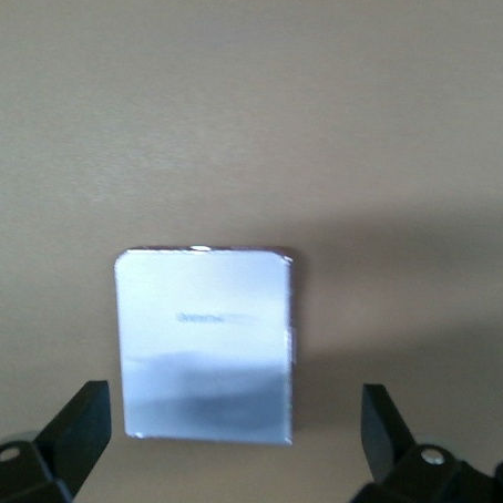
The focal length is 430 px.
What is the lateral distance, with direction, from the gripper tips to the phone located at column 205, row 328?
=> 0.015 meters left
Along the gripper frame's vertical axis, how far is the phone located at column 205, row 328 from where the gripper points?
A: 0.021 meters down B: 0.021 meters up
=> B
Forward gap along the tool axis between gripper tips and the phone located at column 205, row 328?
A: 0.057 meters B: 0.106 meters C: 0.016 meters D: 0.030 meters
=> C
